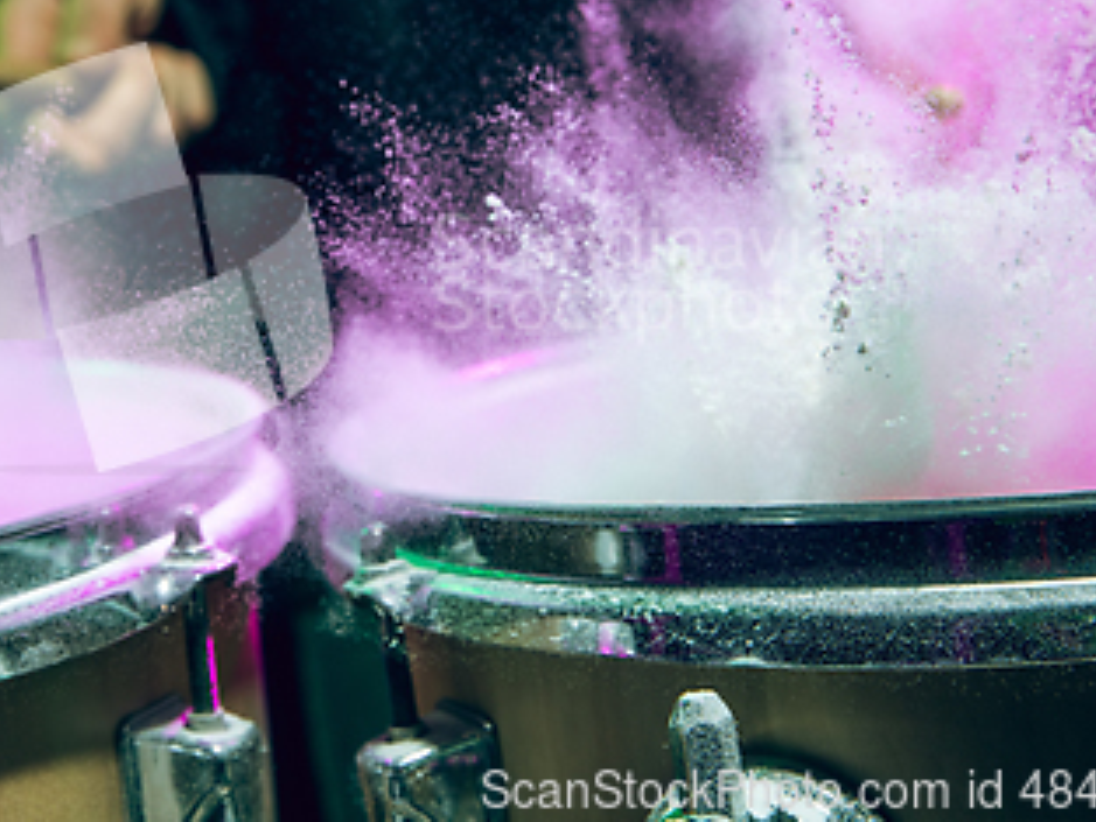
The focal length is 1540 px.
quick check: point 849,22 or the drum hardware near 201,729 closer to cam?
drum hardware near 201,729
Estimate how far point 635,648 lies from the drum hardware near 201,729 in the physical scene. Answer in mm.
120
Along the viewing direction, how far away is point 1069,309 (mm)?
394
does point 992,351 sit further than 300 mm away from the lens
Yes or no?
Yes.
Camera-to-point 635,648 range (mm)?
355
